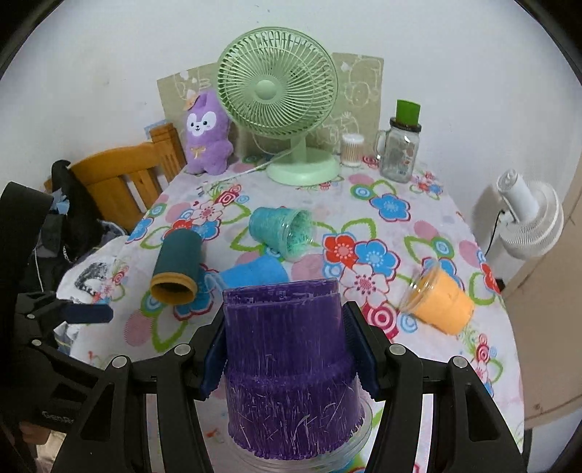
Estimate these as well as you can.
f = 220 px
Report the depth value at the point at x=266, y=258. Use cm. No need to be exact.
27 centimeters
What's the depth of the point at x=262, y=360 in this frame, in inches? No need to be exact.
3 inches
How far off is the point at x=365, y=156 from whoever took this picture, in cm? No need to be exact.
56 centimeters
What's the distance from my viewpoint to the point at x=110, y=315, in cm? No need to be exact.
16 centimeters
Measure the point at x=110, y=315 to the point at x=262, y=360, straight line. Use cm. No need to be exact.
19 centimeters
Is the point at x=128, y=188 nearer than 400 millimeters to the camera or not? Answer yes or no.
No
